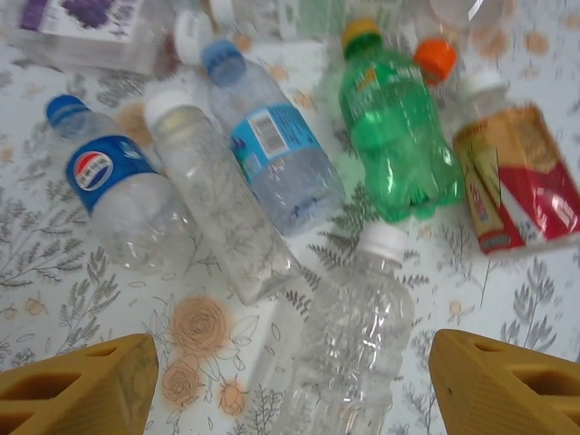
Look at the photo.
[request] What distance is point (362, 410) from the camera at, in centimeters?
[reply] approx. 20.8 cm
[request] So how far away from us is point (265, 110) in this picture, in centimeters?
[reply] approx. 21.8 cm
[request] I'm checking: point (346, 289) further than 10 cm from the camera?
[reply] yep
